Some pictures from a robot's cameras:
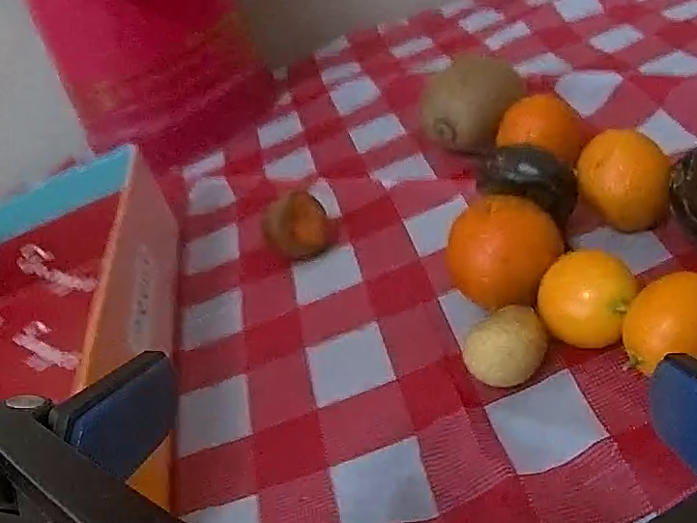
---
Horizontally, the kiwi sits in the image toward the right.
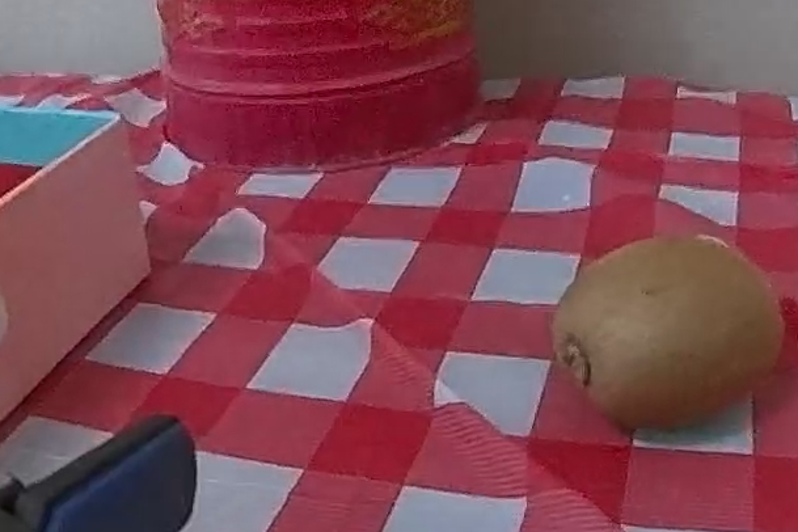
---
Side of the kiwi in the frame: right.
